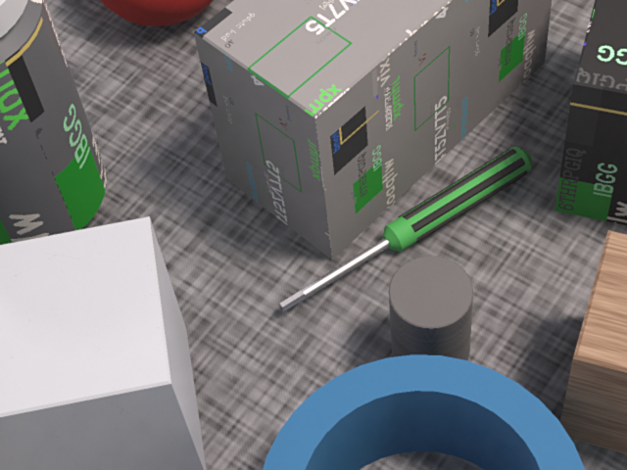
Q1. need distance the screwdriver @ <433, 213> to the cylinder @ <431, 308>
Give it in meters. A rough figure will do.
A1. 0.07 m.

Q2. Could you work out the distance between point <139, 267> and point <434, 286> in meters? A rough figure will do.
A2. 0.10 m.

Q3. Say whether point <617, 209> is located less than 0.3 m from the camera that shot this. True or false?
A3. False.

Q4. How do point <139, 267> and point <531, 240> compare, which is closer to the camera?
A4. Point <139, 267>.

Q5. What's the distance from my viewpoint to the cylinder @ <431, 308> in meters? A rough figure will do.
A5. 0.43 m.

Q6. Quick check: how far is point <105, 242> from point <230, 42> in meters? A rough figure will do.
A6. 0.08 m.

